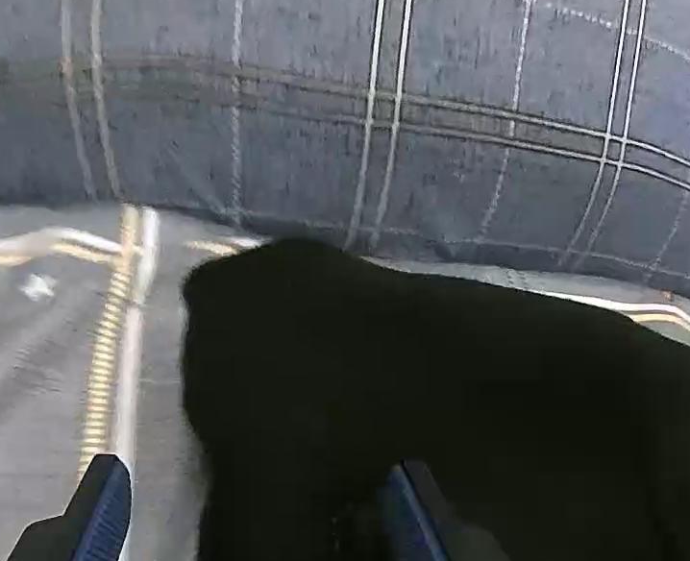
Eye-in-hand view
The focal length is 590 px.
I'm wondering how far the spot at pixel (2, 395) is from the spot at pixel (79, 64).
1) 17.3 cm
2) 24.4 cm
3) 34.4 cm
1
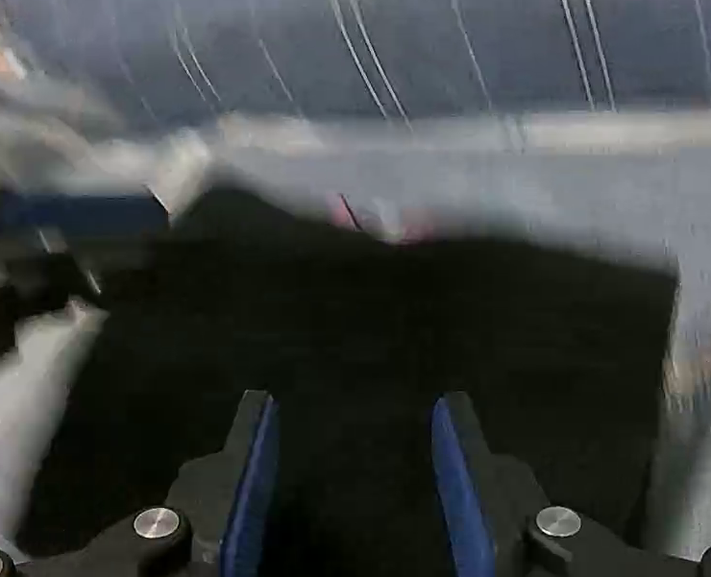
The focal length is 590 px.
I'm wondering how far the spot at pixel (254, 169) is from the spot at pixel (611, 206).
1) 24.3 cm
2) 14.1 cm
1
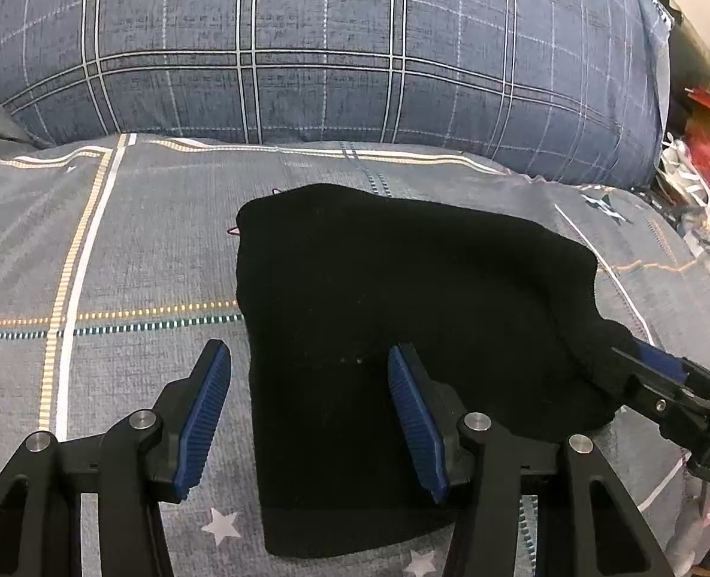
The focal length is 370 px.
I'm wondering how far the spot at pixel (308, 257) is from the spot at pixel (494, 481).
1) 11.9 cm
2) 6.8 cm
1
